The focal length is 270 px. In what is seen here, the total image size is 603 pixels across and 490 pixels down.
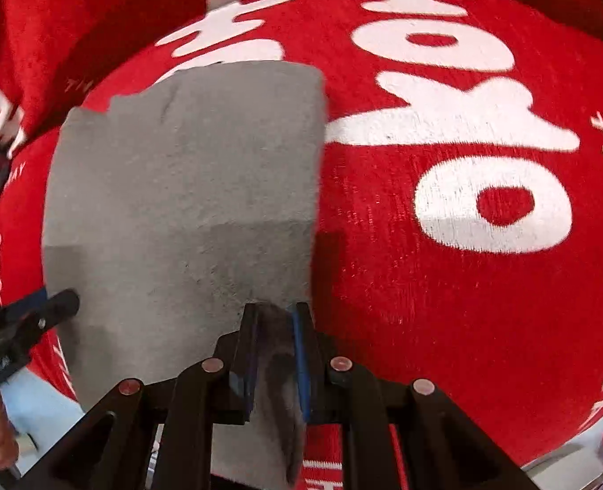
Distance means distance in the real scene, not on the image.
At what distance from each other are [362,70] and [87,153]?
0.755 feet

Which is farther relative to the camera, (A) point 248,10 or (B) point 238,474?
(A) point 248,10

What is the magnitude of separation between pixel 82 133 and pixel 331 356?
0.894 ft

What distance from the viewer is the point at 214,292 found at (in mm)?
128

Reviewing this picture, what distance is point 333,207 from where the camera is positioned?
16.1cm

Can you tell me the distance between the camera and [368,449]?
4.8 centimetres

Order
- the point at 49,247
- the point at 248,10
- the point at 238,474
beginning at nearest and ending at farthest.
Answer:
the point at 238,474
the point at 49,247
the point at 248,10

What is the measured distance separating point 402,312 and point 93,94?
480 millimetres

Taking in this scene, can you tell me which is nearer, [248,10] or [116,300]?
[116,300]

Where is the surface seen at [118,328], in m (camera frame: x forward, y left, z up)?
(0.139, 0.114, -0.054)

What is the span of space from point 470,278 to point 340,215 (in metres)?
0.088

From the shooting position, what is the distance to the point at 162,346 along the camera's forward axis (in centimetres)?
13.1

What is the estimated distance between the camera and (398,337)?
0.144 m

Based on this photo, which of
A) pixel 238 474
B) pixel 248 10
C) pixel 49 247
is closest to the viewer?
pixel 238 474

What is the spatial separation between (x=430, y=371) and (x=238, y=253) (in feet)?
0.425

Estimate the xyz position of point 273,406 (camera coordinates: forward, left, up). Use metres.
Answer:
(0.123, 0.013, -0.083)

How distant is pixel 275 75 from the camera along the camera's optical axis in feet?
0.466

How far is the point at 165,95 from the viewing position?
0.155 m

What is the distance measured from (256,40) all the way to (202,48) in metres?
0.067

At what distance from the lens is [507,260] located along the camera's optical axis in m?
0.132

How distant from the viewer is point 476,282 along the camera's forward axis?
0.447 feet

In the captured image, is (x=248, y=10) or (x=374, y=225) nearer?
(x=374, y=225)

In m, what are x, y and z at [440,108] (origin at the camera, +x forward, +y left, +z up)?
(0.152, -0.096, 0.091)
